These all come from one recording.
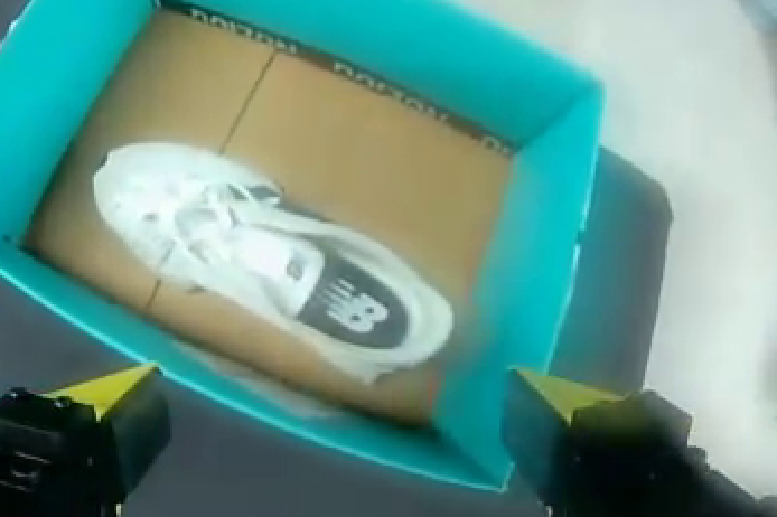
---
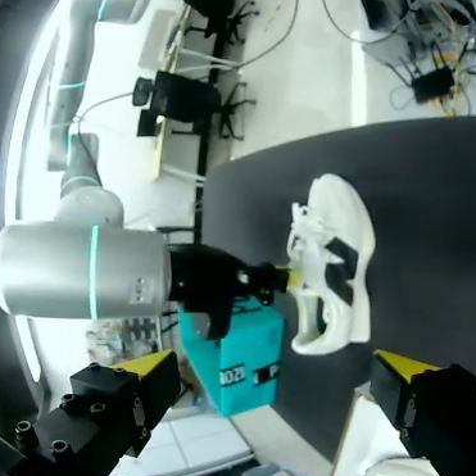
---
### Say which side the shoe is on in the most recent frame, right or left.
Right

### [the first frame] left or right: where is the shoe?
Left

